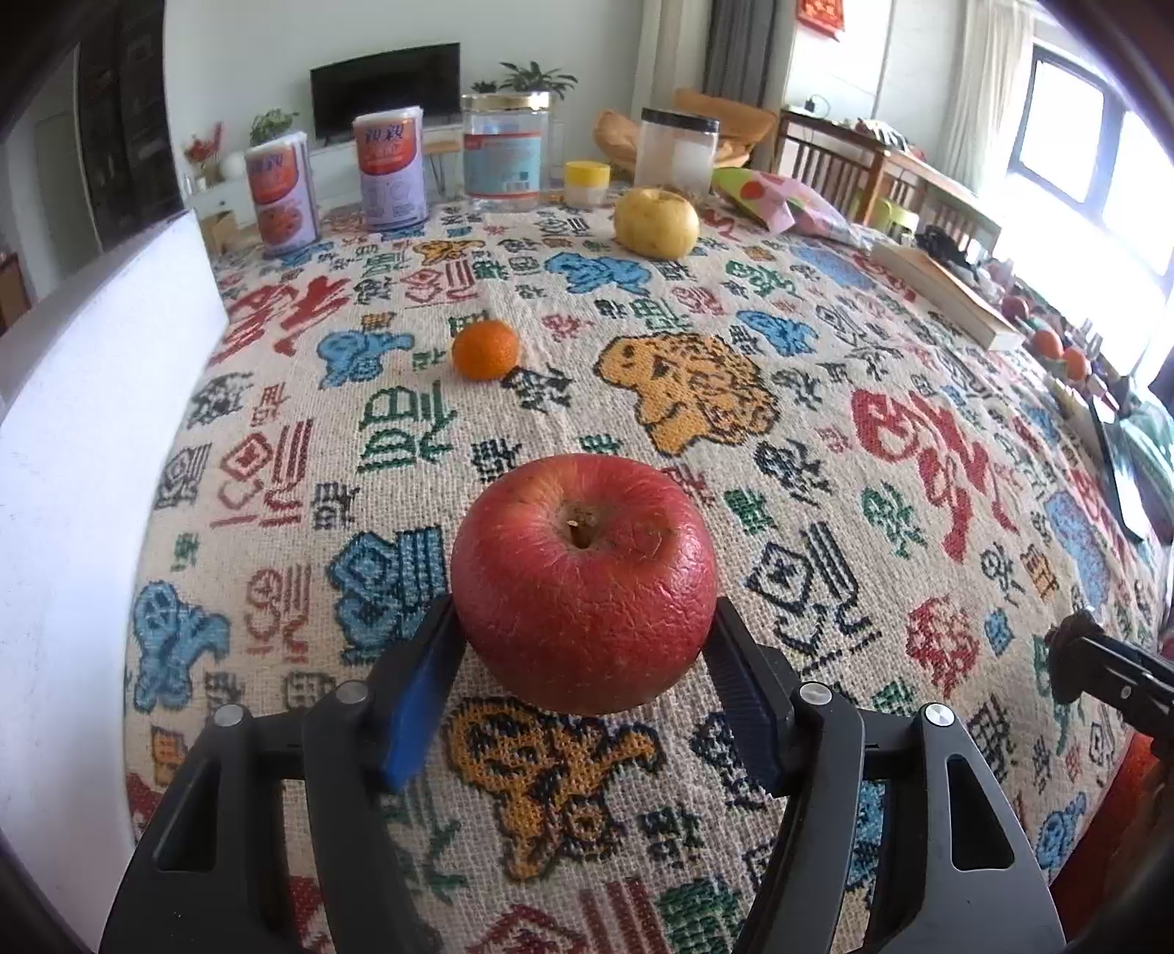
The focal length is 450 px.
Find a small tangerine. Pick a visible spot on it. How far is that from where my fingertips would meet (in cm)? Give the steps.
Where the fingertips would meet: at (579, 603), depth ≈ 13.1 cm
Small tangerine: at (485, 348), depth ≈ 19.3 cm
Forward = object depth - fingertip depth = 19.3 - 13.1 = 6.2 cm
Right of the fingertips ≈ -4.2 cm
Down from the fingertips ≈ -9.6 cm
Total distance = sqrt(forward^2 + right^2 + down^2) = sqrt(6.2^2 + (-4.2)^2 + (-9.6)^2) = 12.2 cm
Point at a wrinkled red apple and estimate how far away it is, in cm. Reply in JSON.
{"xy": [584, 580], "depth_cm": 8.5}
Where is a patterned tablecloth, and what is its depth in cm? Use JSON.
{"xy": [734, 411], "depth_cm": 20.5}
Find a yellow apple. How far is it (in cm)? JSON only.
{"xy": [655, 221], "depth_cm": 28.7}
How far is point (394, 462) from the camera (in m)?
0.172
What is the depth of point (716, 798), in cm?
10.2
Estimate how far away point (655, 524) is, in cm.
9.5
